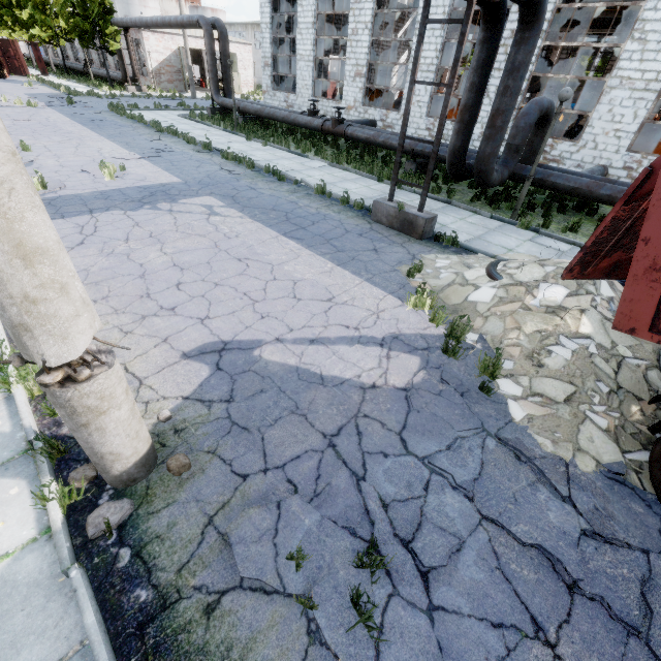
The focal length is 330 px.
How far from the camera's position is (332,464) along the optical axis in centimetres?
360

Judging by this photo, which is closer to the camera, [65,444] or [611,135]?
[65,444]

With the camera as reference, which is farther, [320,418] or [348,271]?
[348,271]

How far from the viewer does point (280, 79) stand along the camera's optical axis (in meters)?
25.4

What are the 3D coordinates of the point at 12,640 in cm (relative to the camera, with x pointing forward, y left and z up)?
(235, 226, -221)

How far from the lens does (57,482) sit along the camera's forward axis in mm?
3199

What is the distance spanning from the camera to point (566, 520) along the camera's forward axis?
128 inches

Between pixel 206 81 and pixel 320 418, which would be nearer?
pixel 320 418

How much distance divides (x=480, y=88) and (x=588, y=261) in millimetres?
7649

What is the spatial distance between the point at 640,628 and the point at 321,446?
119 inches

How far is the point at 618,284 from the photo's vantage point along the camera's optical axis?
18.0 feet

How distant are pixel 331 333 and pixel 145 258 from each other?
4.37 meters

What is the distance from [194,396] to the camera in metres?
4.17

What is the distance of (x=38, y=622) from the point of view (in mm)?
2438

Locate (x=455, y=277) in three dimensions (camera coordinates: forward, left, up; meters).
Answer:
(6.61, -2.51, 1.06)

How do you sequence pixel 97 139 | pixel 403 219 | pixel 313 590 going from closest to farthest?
pixel 313 590 < pixel 403 219 < pixel 97 139

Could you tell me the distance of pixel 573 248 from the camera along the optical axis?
30.1ft

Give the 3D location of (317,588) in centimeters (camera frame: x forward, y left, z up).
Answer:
(270, 11, -211)

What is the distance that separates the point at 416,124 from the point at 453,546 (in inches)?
788

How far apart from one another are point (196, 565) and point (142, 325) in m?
3.62

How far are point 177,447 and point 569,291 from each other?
5955mm

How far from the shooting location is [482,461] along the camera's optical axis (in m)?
3.77

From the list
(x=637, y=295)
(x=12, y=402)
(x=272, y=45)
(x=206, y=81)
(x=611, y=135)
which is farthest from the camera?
(x=206, y=81)
